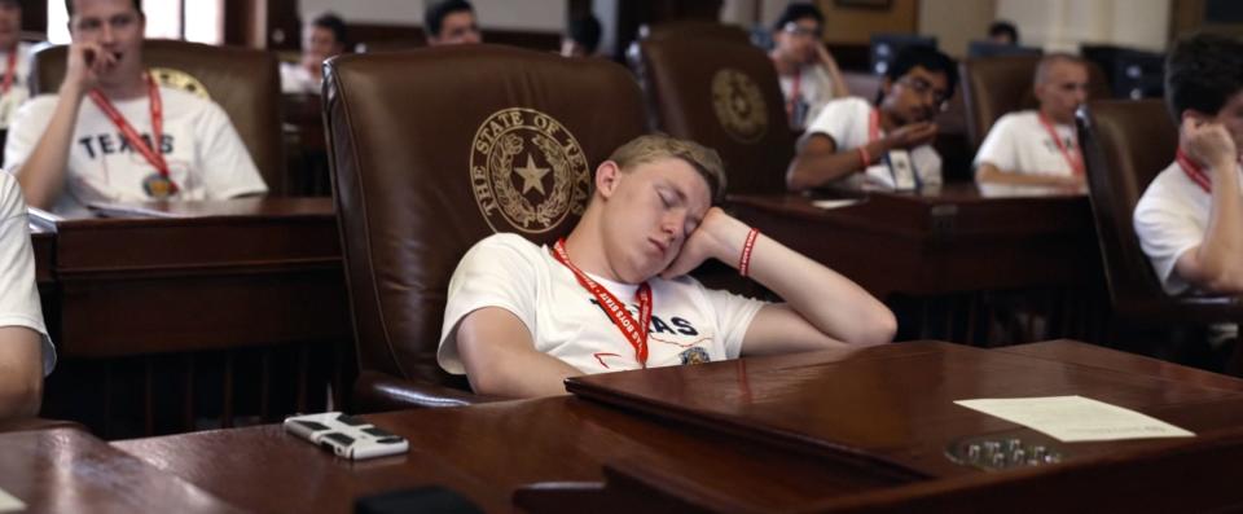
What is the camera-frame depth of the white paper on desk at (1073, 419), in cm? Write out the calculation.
Edge pixels: (954, 402), (1194, 435)
Physical size across the view ≈ 21.0 cm
Size in pixels = √((1194 − 954)² + (435 − 402)²) = 242 px
Focal length ≈ 1730 px
Distance from the camera = focal length × physical size / size in pixels = 1730 × 21.0 / 242 = 150.1 cm
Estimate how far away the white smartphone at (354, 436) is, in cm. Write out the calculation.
Edge pixels: (283, 421), (410, 448)
Physical size across the view ≈ 11.2 cm
Size in pixels = √((410 − 283)² + (448 − 421)²) = 130 px
Distance from the camera = focal length × physical size / size in pixels = 1730 × 11.2 / 130 = 149.0 cm
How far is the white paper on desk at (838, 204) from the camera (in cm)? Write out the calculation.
Edge pixels: (811, 204), (858, 202)
Physical size across the view ≈ 9.8 cm
Size in pixels = √((858 − 811)² + (204 − 202)²) = 47 px
Distance from the camera = focal length × physical size / size in pixels = 1730 × 9.8 / 47 = 360.7 cm
